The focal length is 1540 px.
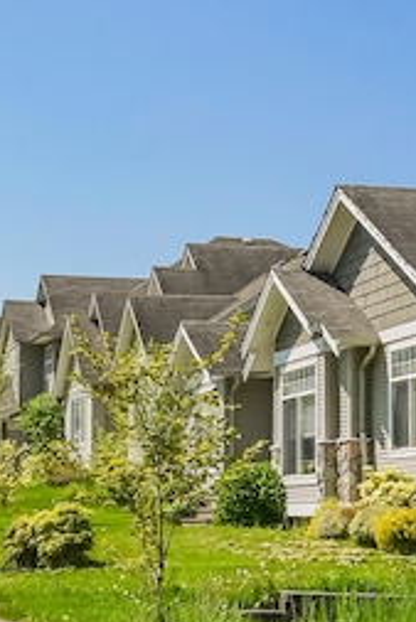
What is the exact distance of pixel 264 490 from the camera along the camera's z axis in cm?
3122

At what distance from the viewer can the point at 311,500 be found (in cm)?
3017

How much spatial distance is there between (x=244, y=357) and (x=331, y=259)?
158 inches

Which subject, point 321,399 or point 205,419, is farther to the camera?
point 321,399

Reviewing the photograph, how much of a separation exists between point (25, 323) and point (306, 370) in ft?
103

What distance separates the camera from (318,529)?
88.2 ft

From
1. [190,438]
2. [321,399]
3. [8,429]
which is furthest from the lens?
[8,429]

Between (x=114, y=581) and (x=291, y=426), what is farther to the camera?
(x=291, y=426)

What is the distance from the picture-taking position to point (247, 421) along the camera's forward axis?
116 ft

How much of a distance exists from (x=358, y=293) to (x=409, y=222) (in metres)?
2.36

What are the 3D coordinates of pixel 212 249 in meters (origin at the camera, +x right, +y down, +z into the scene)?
(0.16, -1.96, 48.93)

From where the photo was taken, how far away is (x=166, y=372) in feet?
55.1

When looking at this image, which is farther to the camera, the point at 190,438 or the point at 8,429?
the point at 8,429

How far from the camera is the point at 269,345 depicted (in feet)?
109

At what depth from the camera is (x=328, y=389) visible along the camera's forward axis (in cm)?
2967

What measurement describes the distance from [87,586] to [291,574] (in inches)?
107

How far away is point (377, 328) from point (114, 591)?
10399 millimetres

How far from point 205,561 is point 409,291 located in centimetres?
636

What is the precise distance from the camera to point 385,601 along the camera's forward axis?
1414 centimetres

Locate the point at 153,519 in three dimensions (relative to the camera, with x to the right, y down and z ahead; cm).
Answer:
(-57, 219, 1623)

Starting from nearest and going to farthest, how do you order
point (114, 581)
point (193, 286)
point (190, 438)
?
point (190, 438) < point (114, 581) < point (193, 286)

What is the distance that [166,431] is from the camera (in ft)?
53.7

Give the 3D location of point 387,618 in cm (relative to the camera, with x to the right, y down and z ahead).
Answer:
(157, 269, 1351)
